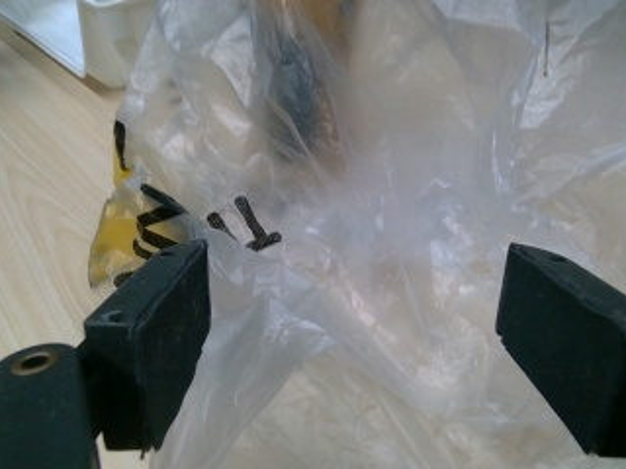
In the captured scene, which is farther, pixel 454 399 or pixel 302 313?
pixel 454 399

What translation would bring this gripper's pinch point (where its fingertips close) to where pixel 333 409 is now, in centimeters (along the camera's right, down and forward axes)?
(0.0, 6.8, 6.8)

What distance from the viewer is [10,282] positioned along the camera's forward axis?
233 mm

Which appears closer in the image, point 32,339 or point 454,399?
point 454,399

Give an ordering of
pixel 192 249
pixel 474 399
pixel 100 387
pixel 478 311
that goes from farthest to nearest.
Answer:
pixel 478 311 > pixel 474 399 > pixel 192 249 > pixel 100 387

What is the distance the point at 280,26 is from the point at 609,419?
185 millimetres

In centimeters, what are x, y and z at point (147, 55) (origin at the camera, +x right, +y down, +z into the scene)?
(-8.6, -9.3, 22.1)

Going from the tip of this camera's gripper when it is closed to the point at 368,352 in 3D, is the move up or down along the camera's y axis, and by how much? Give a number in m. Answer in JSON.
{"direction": "down", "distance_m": 0.048}

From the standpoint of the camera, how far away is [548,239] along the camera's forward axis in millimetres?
238

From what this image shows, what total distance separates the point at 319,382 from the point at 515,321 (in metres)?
0.113

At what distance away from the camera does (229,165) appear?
22.2 cm

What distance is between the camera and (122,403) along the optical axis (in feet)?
0.214

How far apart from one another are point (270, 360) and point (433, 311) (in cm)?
11.6

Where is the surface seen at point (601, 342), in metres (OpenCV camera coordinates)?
(0.048, 0.018, 0.070)

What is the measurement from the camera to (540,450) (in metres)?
0.165

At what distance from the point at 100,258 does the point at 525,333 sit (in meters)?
0.160

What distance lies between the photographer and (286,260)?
220 mm

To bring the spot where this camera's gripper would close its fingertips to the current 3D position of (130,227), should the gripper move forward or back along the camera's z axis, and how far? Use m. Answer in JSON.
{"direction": "forward", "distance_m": 0.057}

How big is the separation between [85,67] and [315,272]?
274 millimetres

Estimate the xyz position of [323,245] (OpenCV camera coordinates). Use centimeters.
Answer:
(0.6, 0.6, 22.8)

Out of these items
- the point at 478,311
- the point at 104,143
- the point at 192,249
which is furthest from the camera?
the point at 104,143

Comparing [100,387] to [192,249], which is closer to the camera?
[100,387]

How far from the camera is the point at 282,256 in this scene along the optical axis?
222 millimetres

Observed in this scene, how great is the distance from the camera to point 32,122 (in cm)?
34.2

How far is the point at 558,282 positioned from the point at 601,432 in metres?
0.026

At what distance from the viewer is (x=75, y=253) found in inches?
9.69

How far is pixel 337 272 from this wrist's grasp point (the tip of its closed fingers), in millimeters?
108
